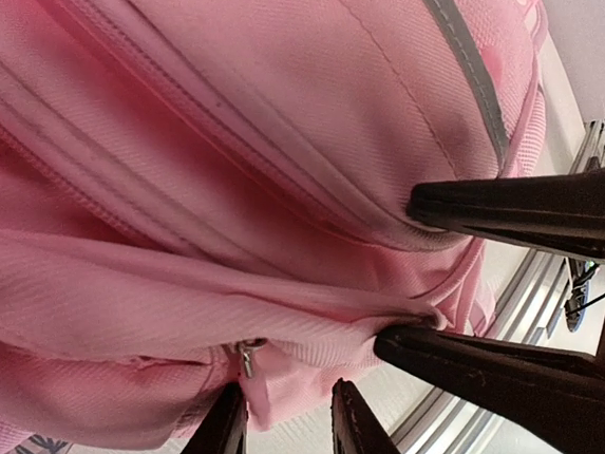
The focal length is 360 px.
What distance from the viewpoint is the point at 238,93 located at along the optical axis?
69 millimetres

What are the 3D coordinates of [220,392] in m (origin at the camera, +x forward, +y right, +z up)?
(0.086, -0.021, -0.043)

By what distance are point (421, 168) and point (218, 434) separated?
82 mm

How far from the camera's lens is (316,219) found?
89mm

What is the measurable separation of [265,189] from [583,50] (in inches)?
23.30

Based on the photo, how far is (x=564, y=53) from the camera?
0.41 meters

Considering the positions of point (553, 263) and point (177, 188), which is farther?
point (553, 263)

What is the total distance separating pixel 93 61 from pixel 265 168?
4.5cm

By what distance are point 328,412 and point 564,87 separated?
20.49 inches

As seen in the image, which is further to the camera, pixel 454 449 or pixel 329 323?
pixel 454 449

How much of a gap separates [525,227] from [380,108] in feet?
0.14

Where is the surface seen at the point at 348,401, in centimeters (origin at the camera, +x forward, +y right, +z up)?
(8.2, 1.2, -4.3)

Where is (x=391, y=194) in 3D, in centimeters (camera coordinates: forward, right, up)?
(8.9, 2.3, 0.8)

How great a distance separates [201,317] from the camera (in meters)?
0.07

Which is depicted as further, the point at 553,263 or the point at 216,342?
the point at 553,263

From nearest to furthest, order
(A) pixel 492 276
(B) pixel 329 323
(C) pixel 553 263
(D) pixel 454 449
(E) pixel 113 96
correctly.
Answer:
(E) pixel 113 96, (B) pixel 329 323, (D) pixel 454 449, (A) pixel 492 276, (C) pixel 553 263

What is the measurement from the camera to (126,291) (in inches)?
2.58

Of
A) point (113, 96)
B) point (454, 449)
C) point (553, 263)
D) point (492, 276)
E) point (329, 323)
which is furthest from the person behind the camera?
point (553, 263)

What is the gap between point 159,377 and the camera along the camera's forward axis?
0.250 ft

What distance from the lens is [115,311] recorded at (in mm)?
64

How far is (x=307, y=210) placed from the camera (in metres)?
0.09

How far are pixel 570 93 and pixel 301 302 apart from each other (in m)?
0.56

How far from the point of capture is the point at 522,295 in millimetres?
275
